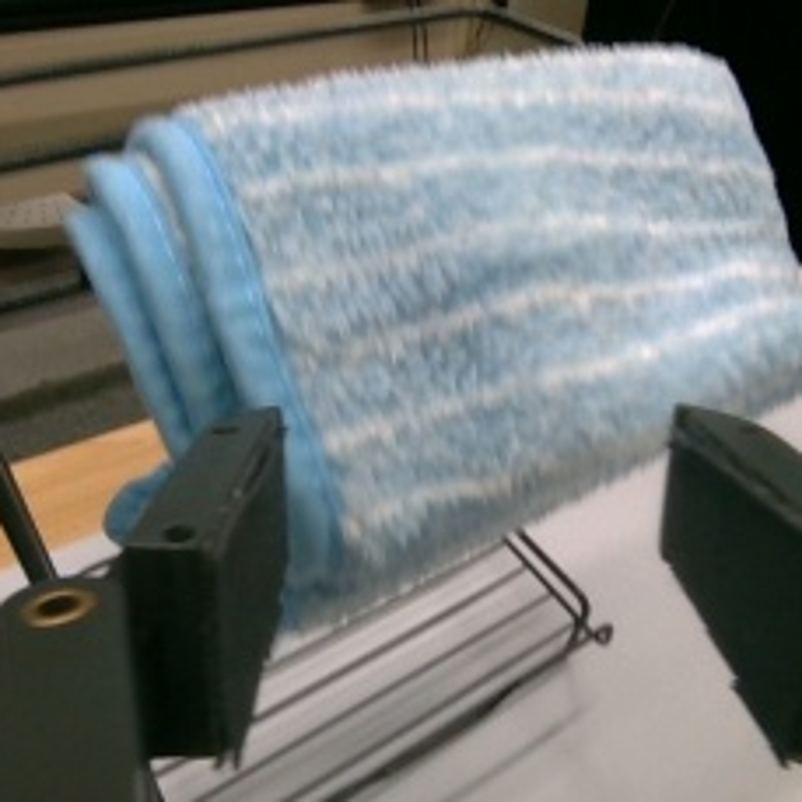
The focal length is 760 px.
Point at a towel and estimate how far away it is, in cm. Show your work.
Location: (478, 316)
Edge pixels: (356, 73), (569, 499)
Apparent span = √((569 - 356)² + (499 - 73)²) = 476 px
Actual span ≈ 9.9 cm
Distance from the camera = focal length × actual span / apparent span = 760 × 9.9 / 476 = 15.8 cm
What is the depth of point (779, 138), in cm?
133.6
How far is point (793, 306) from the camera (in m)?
0.18
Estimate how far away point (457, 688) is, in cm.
35.9
